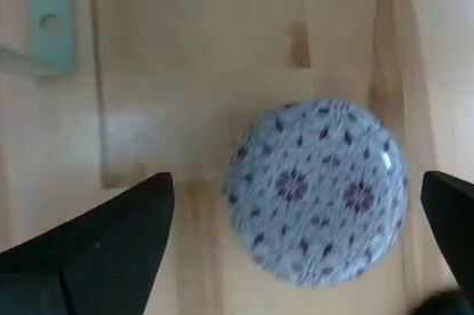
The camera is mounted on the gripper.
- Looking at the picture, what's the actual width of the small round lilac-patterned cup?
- around 2.3 in
